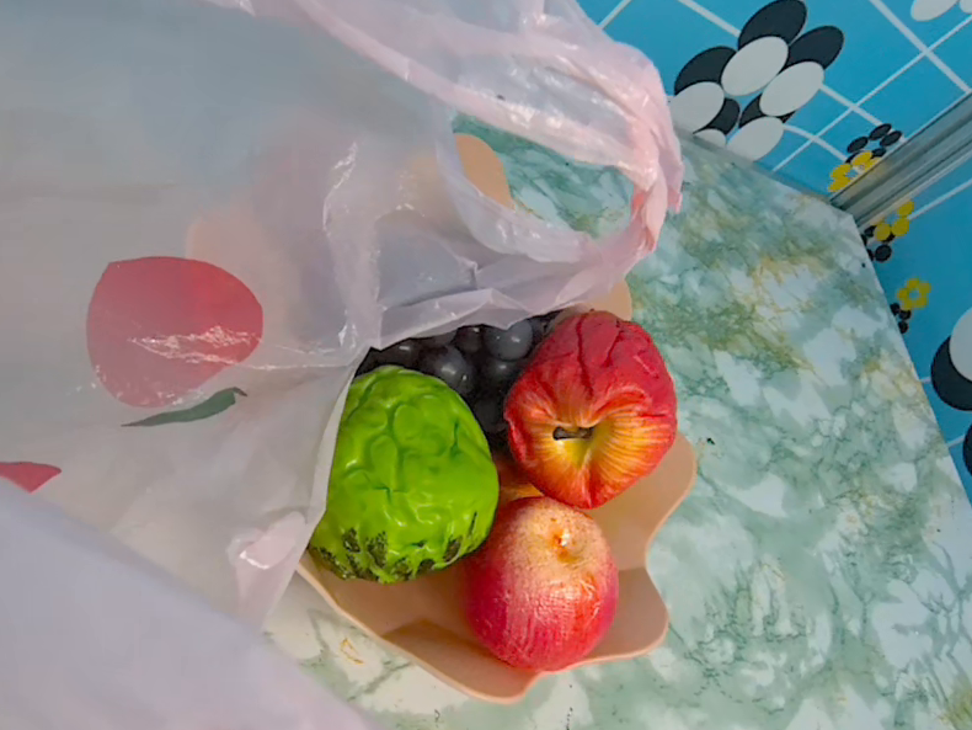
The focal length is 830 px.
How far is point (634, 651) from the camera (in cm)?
33.7
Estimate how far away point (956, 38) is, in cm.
71.6
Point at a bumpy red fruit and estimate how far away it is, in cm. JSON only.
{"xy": [587, 414], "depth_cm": 30.8}
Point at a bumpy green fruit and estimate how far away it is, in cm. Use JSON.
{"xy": [415, 485], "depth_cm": 27.0}
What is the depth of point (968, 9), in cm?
68.9
